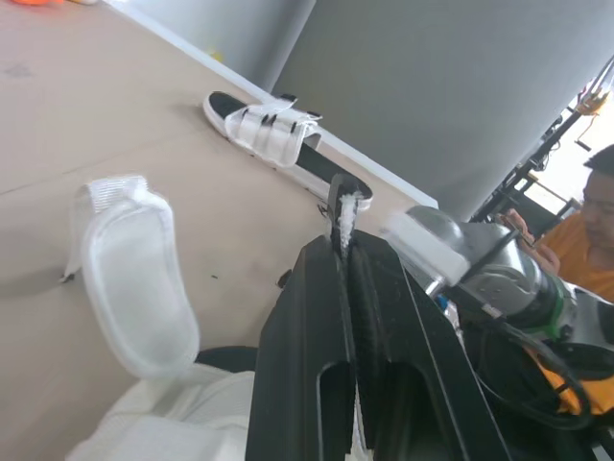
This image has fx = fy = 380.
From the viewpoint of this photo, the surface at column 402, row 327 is 0.062 metres away.
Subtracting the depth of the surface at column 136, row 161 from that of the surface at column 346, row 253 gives -0.268 metres.
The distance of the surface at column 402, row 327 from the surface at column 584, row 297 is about 0.351 metres.
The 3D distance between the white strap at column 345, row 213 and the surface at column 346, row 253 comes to 0.009 metres.
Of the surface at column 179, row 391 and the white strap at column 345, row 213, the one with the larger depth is the surface at column 179, row 391.
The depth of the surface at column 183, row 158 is 0.399 metres.
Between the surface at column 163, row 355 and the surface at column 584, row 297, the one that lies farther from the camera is the surface at column 584, row 297.
